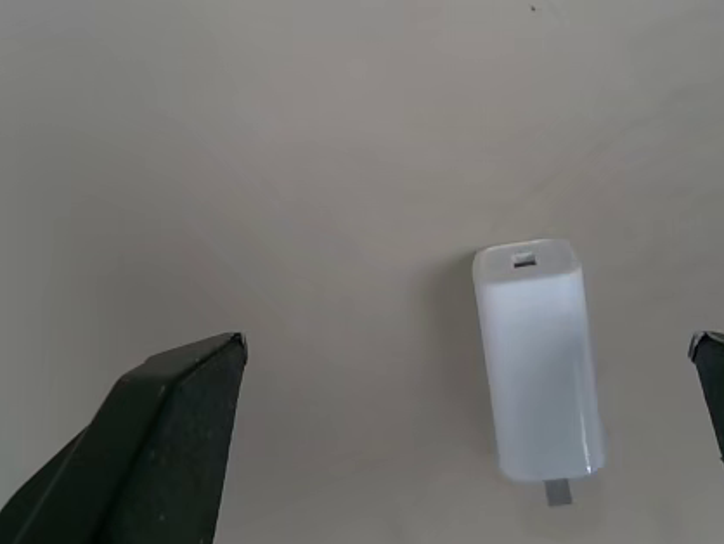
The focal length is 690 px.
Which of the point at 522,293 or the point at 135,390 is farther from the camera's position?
the point at 522,293

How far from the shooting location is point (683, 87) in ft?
0.476

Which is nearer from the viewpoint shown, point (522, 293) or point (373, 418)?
point (522, 293)

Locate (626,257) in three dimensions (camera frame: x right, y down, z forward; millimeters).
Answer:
(62, -3, 156)

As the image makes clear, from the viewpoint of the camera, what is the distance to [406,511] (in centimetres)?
18.2

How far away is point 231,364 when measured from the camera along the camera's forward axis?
99 mm

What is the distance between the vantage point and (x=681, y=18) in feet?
0.466

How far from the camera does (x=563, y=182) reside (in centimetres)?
15.6

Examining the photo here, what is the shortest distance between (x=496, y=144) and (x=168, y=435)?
108mm

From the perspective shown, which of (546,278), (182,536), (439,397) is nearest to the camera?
(182,536)

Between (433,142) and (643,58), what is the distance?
49 millimetres

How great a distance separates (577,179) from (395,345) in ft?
0.195

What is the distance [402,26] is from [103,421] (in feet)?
0.374

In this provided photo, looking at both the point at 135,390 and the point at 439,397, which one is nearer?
the point at 135,390

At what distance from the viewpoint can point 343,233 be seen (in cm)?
16.8

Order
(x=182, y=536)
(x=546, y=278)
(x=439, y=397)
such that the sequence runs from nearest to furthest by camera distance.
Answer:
(x=182, y=536) → (x=546, y=278) → (x=439, y=397)

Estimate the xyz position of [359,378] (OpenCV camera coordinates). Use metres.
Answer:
(-0.001, 0.028, 0.176)

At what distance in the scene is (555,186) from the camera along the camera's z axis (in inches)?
6.15

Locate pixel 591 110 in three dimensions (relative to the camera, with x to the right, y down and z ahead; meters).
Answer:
(0.051, -0.036, 0.150)

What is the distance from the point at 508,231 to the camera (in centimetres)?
16.0

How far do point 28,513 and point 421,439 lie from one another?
0.124 meters

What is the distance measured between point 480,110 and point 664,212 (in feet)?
0.157

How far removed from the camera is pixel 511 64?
0.497 feet
